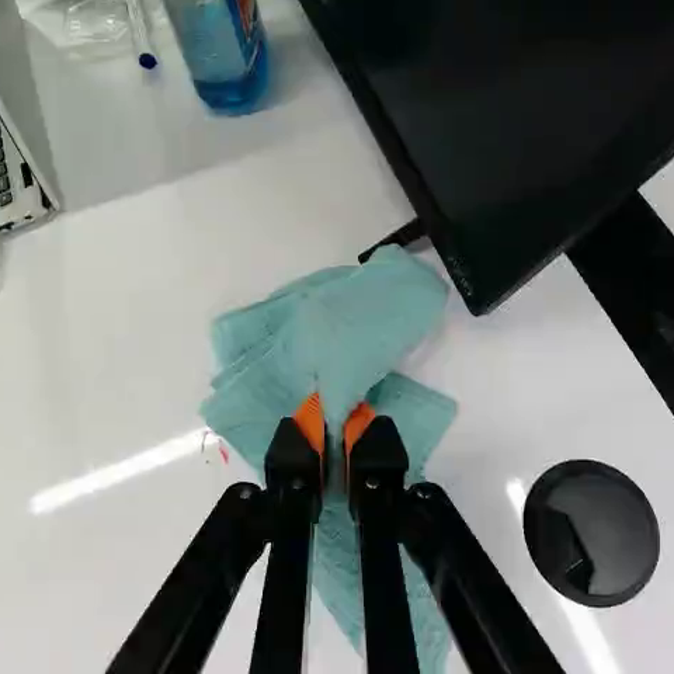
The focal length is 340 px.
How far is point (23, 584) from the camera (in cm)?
21.7
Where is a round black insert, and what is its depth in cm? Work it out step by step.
Location: (591, 530)
Edges: (545, 578), (637, 486)
Size in the image = √((637 − 545)² + (578 − 486)²) = 130 px
Real size ≈ 8.8 cm
Distance from the camera = focal length × real size ÷ size in the image = 340 × 8.8 ÷ 130 = 23.0 cm
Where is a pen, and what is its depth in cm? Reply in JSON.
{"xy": [139, 27], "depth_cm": 33.4}
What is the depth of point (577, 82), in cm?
10.1
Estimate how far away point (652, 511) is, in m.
0.219
